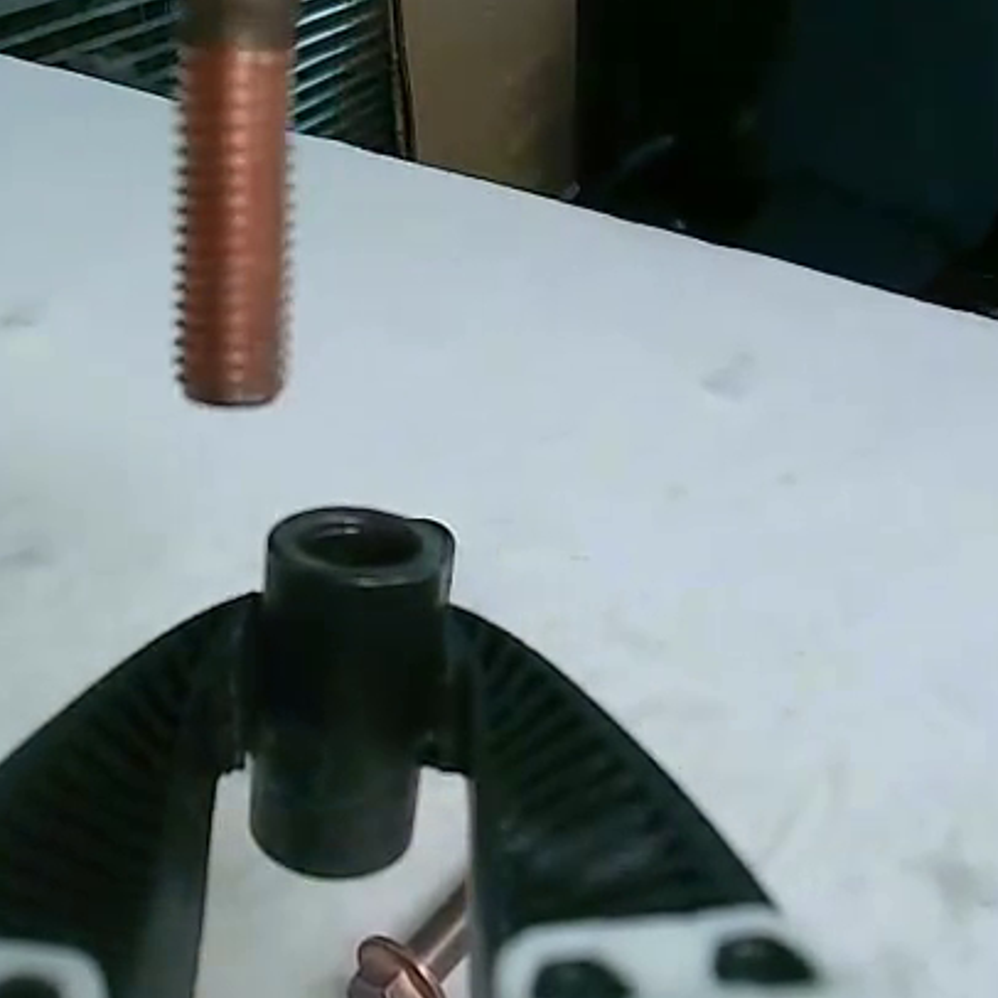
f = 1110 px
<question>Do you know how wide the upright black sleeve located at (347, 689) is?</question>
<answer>0.022 m</answer>
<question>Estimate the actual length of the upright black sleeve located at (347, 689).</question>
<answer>0.042 m</answer>
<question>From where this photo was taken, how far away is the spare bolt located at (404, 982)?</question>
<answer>0.199 m</answer>
